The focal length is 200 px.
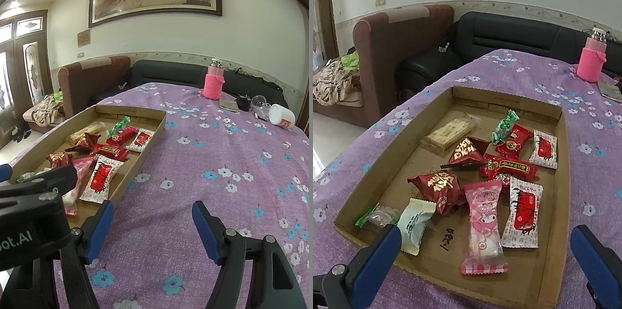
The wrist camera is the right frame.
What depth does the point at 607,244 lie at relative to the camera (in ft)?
0.563

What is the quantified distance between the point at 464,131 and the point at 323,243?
0.241 meters

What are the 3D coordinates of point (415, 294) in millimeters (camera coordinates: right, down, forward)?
(-50, 123, 143)

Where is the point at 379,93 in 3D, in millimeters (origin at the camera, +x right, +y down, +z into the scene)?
(-621, -428, 1262)

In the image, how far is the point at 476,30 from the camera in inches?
56.37

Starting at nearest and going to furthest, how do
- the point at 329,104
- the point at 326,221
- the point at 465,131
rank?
the point at 326,221
the point at 465,131
the point at 329,104

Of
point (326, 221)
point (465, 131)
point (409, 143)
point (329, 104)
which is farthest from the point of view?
point (329, 104)

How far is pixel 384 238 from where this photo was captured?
0.295 ft

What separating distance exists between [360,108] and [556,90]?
1.457 metres

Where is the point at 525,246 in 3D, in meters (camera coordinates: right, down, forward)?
(0.054, 0.087, 0.170)

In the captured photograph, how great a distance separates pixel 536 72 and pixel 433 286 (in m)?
0.571

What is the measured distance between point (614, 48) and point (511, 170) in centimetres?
158.3

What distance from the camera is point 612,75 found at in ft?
3.645

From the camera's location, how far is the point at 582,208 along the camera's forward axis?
210mm

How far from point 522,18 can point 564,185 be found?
5.428ft

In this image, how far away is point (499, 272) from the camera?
6.25 inches

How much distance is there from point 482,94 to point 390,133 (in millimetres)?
171

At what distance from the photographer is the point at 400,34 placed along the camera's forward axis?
3.767 feet

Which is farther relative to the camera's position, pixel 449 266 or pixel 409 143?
pixel 409 143

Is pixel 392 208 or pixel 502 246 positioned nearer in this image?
pixel 502 246

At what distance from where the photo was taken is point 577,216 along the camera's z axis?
0.662 feet

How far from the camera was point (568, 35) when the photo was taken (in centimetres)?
118.3

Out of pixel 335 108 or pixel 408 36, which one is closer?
pixel 408 36
